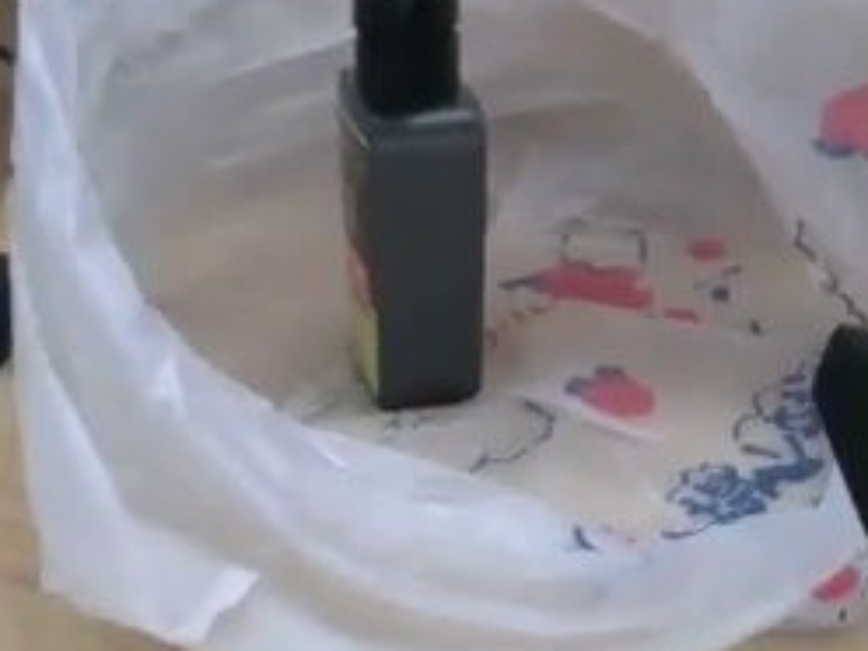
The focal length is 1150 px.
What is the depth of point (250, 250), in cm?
48.5
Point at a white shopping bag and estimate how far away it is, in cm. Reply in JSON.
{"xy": [582, 540], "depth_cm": 30.6}
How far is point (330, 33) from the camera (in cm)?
42.4
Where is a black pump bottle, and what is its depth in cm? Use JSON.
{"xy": [411, 190], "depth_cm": 34.6}
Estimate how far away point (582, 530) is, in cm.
31.5
